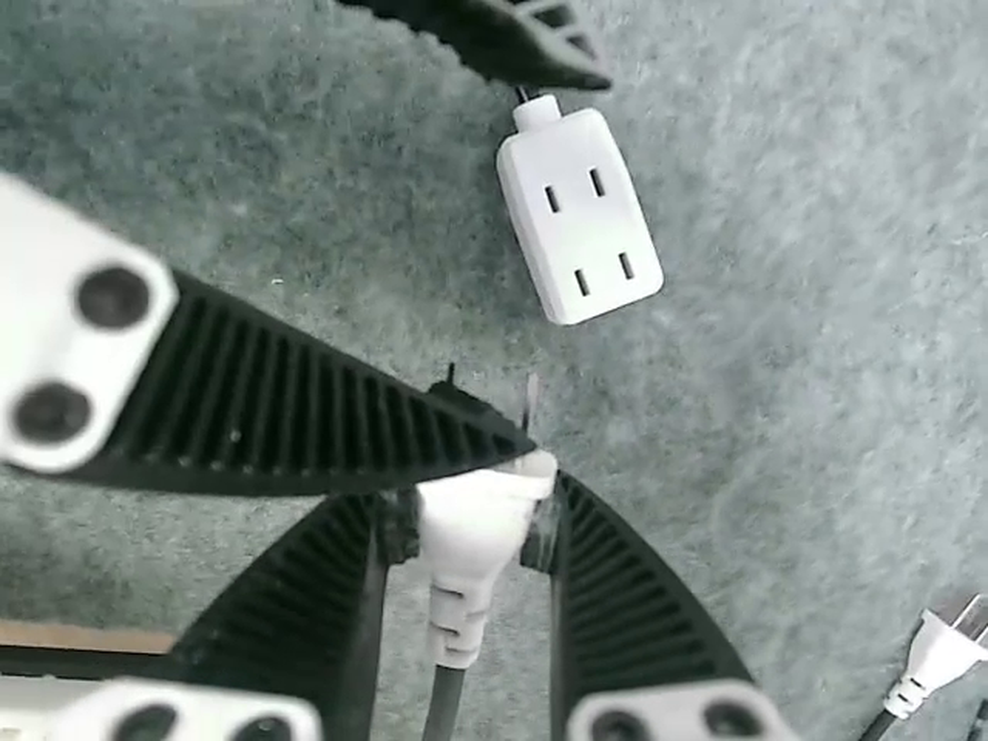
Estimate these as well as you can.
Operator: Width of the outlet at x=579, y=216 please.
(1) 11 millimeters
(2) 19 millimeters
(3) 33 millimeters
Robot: (3) 33 millimeters
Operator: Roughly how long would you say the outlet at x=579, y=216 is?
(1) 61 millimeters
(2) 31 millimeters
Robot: (1) 61 millimeters
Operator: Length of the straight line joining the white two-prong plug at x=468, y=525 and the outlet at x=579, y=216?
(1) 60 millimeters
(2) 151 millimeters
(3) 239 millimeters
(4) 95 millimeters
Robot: (4) 95 millimeters
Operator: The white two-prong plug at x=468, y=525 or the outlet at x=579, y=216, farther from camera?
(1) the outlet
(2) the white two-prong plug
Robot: (1) the outlet
